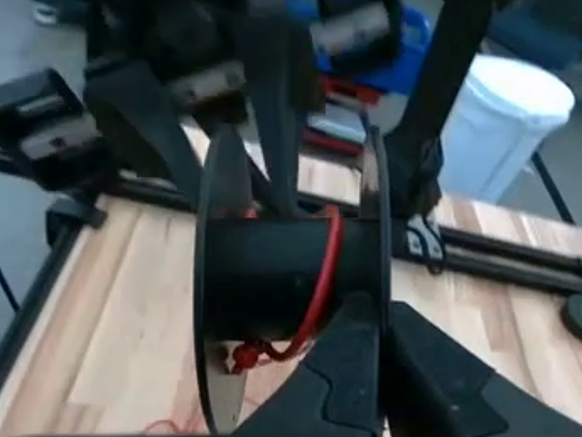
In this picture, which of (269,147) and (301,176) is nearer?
(269,147)

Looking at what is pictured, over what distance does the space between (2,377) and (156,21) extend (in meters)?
0.380

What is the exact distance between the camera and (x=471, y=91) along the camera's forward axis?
1.734 m

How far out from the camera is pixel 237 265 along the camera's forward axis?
0.378ft

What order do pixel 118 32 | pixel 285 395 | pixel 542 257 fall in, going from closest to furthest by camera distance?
pixel 285 395 → pixel 118 32 → pixel 542 257

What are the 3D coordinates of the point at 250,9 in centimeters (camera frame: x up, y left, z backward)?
(8.4, 1.6, -22.2)

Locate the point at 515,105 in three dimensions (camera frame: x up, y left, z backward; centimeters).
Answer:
(35.9, -71.6, -169.5)

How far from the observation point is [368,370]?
72 mm

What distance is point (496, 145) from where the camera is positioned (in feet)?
5.910

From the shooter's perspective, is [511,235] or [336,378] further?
[511,235]

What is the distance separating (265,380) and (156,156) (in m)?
0.360

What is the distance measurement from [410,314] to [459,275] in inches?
26.49

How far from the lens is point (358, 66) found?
0.887ft

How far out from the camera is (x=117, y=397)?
0.488m

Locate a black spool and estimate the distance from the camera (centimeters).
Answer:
(277, 265), 11.5 centimeters

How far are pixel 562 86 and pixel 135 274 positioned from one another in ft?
5.839

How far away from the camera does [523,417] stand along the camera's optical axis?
0.195ft

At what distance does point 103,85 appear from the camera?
0.218m
